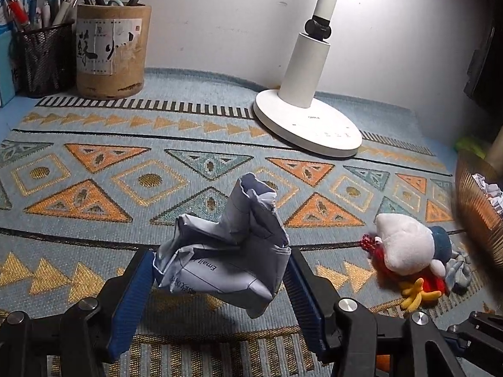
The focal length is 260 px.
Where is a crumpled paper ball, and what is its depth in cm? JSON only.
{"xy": [226, 252], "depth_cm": 11.7}
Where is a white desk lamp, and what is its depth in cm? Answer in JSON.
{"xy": [309, 122], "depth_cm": 31.0}
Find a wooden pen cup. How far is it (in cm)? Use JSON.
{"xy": [112, 50], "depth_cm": 25.7}
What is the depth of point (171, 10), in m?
0.309
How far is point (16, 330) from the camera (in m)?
0.055
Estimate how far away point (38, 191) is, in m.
0.173
